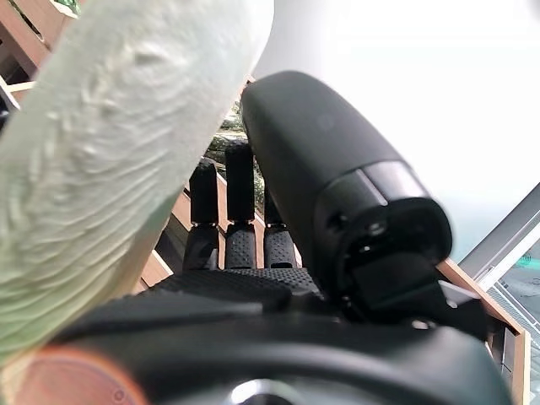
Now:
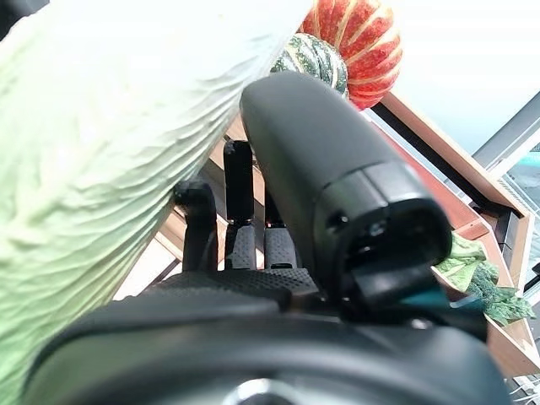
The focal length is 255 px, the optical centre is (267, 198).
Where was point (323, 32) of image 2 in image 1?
hidden
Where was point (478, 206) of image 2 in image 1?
hidden
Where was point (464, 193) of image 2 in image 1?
hidden
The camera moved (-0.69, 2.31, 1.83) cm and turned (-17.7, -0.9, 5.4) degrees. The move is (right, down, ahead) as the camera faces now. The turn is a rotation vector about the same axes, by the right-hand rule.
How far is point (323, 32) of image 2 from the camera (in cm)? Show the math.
In image 1: hidden, so can't triangulate
Depth ≈ 41.3 cm
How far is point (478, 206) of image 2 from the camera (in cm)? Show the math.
In image 1: hidden, so can't triangulate
Depth ≈ 65.7 cm
